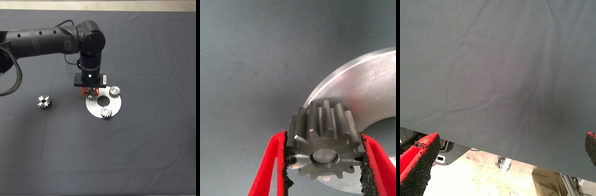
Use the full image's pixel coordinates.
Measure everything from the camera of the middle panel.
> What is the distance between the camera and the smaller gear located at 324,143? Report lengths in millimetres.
79
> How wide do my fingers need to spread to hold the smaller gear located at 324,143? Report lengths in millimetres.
37
